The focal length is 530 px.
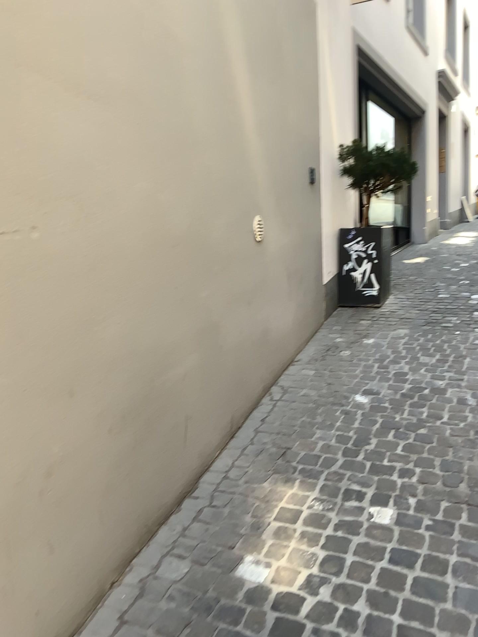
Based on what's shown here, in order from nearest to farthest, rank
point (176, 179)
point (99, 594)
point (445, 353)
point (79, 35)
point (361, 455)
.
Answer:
point (79, 35), point (99, 594), point (176, 179), point (361, 455), point (445, 353)

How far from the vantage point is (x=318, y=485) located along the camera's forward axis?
225 centimetres

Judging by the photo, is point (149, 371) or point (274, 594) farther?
point (149, 371)

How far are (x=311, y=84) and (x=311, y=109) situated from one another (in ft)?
0.62

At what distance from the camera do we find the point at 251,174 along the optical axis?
3.05m

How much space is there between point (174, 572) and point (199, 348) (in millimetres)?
944

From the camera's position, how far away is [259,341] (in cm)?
317

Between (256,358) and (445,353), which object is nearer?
(256,358)

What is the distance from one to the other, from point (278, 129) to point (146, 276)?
1.97 metres

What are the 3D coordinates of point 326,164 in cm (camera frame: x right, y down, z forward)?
(78, -138, 479)

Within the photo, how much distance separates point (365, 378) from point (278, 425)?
0.84m

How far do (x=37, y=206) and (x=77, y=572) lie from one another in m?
1.10

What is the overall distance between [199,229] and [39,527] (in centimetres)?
140

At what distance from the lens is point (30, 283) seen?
1423 mm

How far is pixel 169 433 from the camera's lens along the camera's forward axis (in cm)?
217

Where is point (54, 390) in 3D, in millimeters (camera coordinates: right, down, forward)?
(-531, 212, 1521)

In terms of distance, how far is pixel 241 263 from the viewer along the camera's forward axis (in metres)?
2.90

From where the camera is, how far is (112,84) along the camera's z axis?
5.79 feet

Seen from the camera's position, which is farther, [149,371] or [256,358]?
[256,358]

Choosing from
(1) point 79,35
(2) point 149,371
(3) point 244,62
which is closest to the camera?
(1) point 79,35

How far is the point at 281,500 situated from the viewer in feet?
7.15

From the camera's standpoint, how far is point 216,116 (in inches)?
101

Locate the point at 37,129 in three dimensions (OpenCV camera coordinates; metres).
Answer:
(-0.55, -0.51, 1.44)
